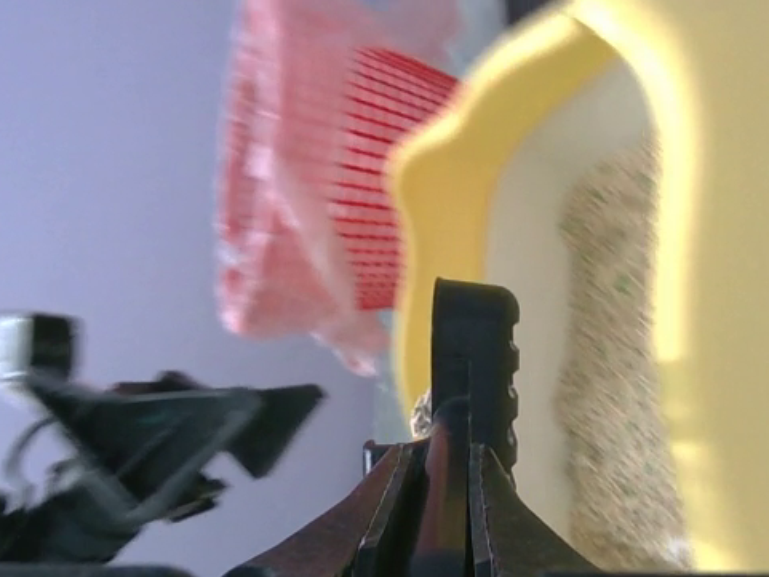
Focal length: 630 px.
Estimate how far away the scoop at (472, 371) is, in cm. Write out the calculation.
True size ≈ 2.5 cm
Endpoints: (431, 369), (513, 373)
Size in pixels = √((513 − 431)² + (373 − 369)²) = 82 px
Distance = focal length × true size ÷ size in pixels = 630 × 2.5 ÷ 82 = 19.2 cm
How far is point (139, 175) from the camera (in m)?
0.747
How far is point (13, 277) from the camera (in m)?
0.694
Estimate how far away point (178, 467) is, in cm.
32.0
